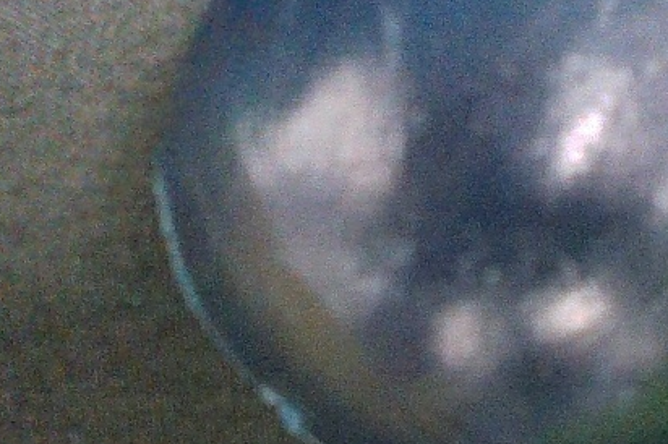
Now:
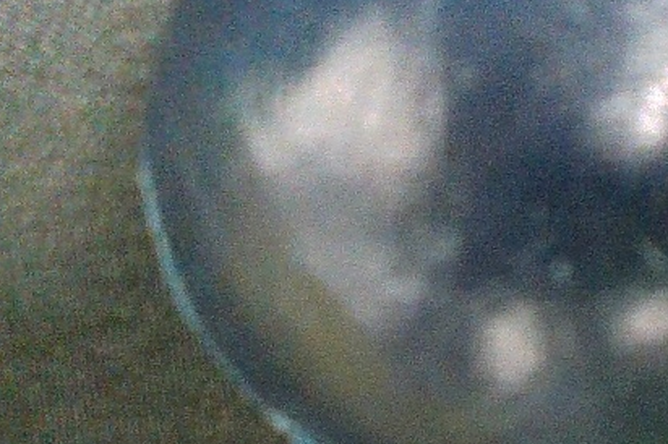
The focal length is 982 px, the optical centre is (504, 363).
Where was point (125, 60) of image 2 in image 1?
[142, 76]
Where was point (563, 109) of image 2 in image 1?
[494, 149]
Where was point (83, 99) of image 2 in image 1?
[103, 109]
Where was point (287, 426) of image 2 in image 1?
[275, 401]
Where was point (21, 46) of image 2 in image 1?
[49, 60]
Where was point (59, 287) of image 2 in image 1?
[78, 276]
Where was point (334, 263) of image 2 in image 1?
[313, 265]
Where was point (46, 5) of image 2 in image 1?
[71, 24]
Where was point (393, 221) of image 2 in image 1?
[360, 233]
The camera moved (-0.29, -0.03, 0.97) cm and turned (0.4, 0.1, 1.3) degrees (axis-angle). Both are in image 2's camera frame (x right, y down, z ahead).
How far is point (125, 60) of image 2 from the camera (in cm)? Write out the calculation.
Same point in image 1: (142, 76)
Lens distortion: small
Without the rotation = (142, 76) rotated by (-0.4, -0.1, -1.3) degrees = (134, 92)
Shift in y = 92 - 60 = 32 px
Pixels from centre = 92 - 363 = -271 px
Depth = (focal length * move down - pixels from centre * move ahead) / shift = (982 * (-0.03) - (-271) * 0.97) / 32 = (-29.46 - (-262.87)) / 32 = 233.41 / 32 = 7.3 cm
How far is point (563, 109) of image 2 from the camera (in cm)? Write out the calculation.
Same point in image 1: (494, 149)
Lens distortion: small
Without the rotation = (494, 149) rotated by (-0.4, -0.1, -1.3) degrees = (488, 156)
Shift in x = 488 - 563 = -75 px
Pixels from centre = 488 - 504 = -16 px
Depth = (focal length * move right - pixels from centre * move ahead) / shift = (982 * (-0.29) - (-16) * 0.97) / (-75) = (-284.78 - (-15.52)) / (-75) = -269.26 / (-75) = 3.6 cm
